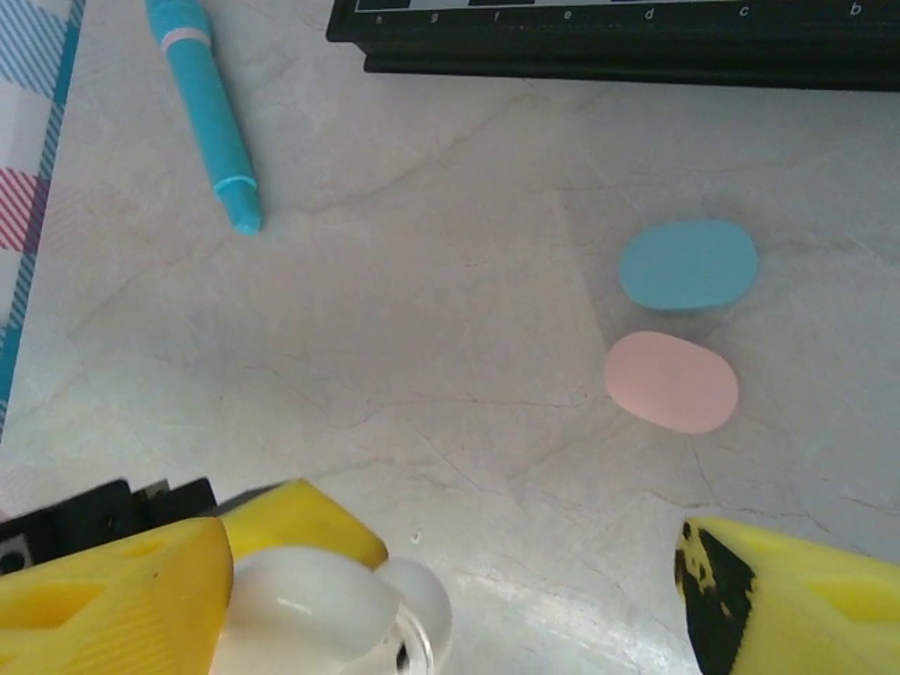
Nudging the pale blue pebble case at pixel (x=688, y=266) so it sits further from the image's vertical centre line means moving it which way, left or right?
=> Right
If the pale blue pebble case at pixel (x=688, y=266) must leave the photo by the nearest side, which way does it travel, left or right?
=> Right
